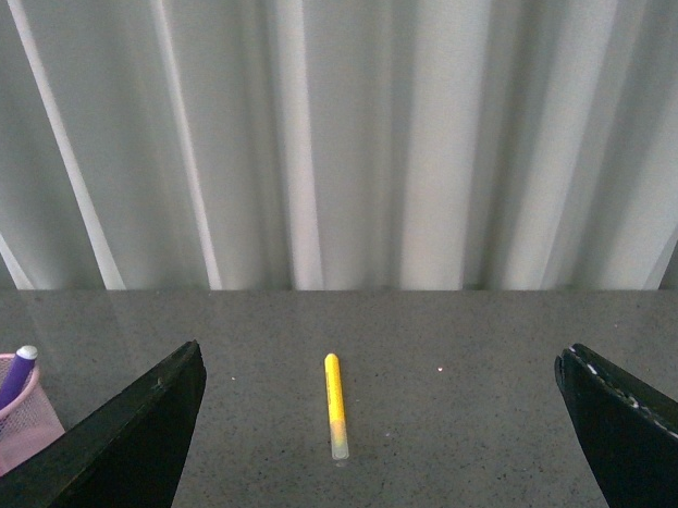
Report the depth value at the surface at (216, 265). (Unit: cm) 63.7 centimetres
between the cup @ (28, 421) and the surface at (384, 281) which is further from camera The surface at (384, 281)
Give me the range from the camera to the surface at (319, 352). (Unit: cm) 52.9 centimetres
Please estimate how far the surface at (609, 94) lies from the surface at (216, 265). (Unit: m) 0.571 metres
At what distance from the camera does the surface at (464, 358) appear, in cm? 51.6 centimetres
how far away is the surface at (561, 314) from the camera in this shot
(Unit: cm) 58.9 centimetres
